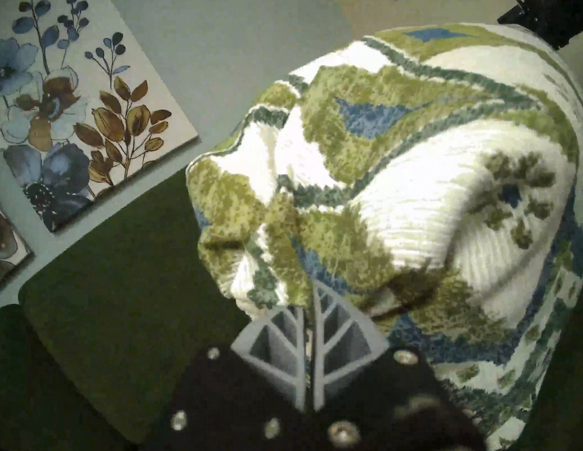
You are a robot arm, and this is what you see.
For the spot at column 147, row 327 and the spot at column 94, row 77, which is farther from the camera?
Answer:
the spot at column 94, row 77
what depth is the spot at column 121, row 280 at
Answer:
0.56m
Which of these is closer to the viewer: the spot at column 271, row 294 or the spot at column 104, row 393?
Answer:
the spot at column 271, row 294
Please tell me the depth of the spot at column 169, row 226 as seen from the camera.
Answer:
0.63m
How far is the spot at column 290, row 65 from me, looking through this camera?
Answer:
1.29m
